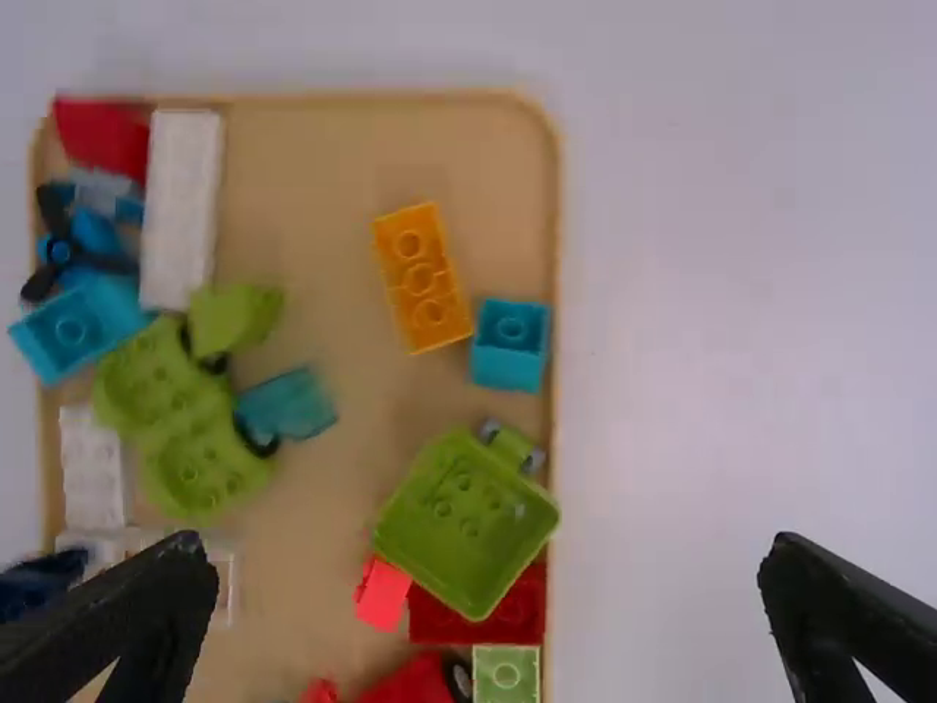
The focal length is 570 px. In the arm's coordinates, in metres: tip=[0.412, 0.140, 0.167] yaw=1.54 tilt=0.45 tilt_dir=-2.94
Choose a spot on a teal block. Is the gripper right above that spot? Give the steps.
Teal block: at (510, 347)
Where the gripper would land: (526, 419)
Error right in the image ≈ -0.006 m
Error up in the image ≈ 0.036 m
Image right, in the arm's axes = (cos(yaw), sin(yaw)) = (cos(1.54), sin(1.54)) = (0.031, 1.000)
Image up, in the arm's axes = (-sin(yaw), cos(yaw)) = (-1.000, 0.031)
Move = error right * image right + error up * image up = -0.006 * (0.031, 1.000) + 0.036 * (-1.000, 0.031) = (-0.036, -0.005) m
New position = tip + move = (0.412, 0.140) + (-0.036, -0.005) = (0.376, 0.135) m
Distance to move = sqrt((-0.036)^2 + (-0.005)^2) = 0.036 m
Lined up (within 0.02 m)? 0.036 >= 0.02, so no
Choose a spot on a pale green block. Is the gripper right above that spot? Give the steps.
Pale green block: at (507, 675)
Where the gripper would land: (526, 419)
Error right in the image ≈ -0.010 m
Error up in the image ≈ -0.126 m
Image right, in the arm's axes = (cos(yaw), sin(yaw)) = (cos(1.54), sin(1.54)) = (0.031, 1.000)
Image up, in the arm's axes = (-sin(yaw), cos(yaw)) = (-1.000, 0.031)
Move = error right * image right + error up * image up = -0.010 * (0.031, 1.000) + (-0.126) * (-1.000, 0.031) = (0.126, -0.014) m
New position = tip + move = (0.412, 0.140) + (0.126, -0.014) = (0.538, 0.126) m
Distance to move = sqrt(0.126^2 + (-0.014)^2) = 0.127 m
Lined up (within 0.02 m)? 0.127 >= 0.02, so no
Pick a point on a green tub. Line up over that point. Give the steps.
Green tub: at (467, 525)
Where the gripper would land: (526, 419)
Error right in the image ≈ -0.026 m
Error up in the image ≈ -0.044 m
Image right, in the arm's axes = (cos(yaw), sin(yaw)) = (cos(1.54), sin(1.54)) = (0.031, 1.000)
Image up, in the arm's axes = (-sin(yaw), cos(yaw)) = (-1.000, 0.031)
Move = error right * image right + error up * image up = -0.026 * (0.031, 1.000) + (-0.044) * (-1.000, 0.031) = (0.043, -0.027) m
New position = tip + move = (0.412, 0.140) + (0.043, -0.027) = (0.455, 0.113) m
Distance to move = sqrt(0.043^2 + (-0.027)^2) = 0.051 m
Already lined up (within 0.02 m)? 0.051 >= 0.02, so no
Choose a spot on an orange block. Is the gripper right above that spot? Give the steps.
Orange block: at (423, 279)
Where the gripper would land: (526, 419)
Error right in the image ≈ -0.046 m
Error up in the image ≈ 0.069 m
Image right, in the arm's axes = (cos(yaw), sin(yaw)) = (cos(1.54), sin(1.54)) = (0.031, 1.000)
Image up, in the arm's axes = (-sin(yaw), cos(yaw)) = (-1.000, 0.031)
Move = error right * image right + error up * image up = -0.046 * (0.031, 1.000) + 0.069 * (-1.000, 0.031) = (-0.070, -0.044) m
New position = tip + move = (0.412, 0.140) + (-0.070, -0.044) = (0.342, 0.096) m
Distance to move = sqrt((-0.070)^2 + (-0.044)^2) = 0.083 m
Lined up (within 0.02 m)? 0.083 >= 0.02, so no
